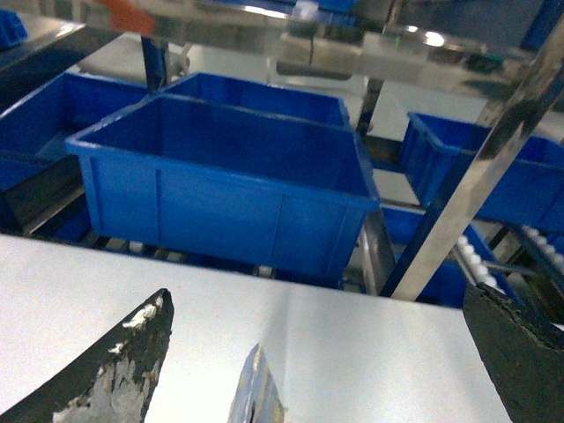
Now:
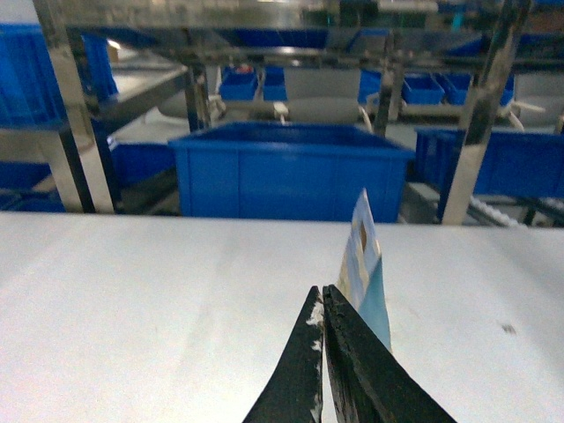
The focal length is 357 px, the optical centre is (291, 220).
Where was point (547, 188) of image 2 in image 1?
[534, 216]
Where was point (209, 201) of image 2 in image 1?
[120, 219]
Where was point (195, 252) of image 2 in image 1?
[76, 312]
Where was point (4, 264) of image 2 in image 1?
out of view
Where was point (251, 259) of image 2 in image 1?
hidden
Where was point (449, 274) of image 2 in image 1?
[378, 386]
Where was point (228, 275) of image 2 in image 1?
hidden
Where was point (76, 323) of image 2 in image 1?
out of view
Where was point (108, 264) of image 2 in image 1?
out of view
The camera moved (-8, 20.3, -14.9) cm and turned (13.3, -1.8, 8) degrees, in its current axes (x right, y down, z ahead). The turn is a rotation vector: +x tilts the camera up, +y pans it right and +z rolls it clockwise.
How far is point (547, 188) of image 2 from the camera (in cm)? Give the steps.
In image 1: (534, 216)
Lens distortion: small
Without the rotation = (534, 216) rotated by (-13.3, 1.8, -8) degrees = (557, 264)
Disparity in y = 264 - 188 = 76 px
Pixels from centre = 264 - 220 = 44 px
Depth = (focal length * move down - pixels from centre * move ahead) / disparity = (357 * 20.3 - 44 * (-14.9)) / 76 = (7247.1 - (-655.6)) / 76 = 7902.7 / 76 = 104.0 cm
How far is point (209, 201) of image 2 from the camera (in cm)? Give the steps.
In image 1: (120, 219)
Lens distortion: small
Without the rotation = (120, 219) rotated by (-13.3, 1.8, -8) degrees = (135, 326)
Disparity in y = 326 - 201 = 125 px
Pixels from centre = 326 - 220 = 106 px
Depth = (focal length * move down - pixels from centre * move ahead) / disparity = (357 * 20.3 - 106 * (-14.9)) / 125 = (7247.1 - (-1579.4)) / 125 = 8826.5 / 125 = 70.6 cm
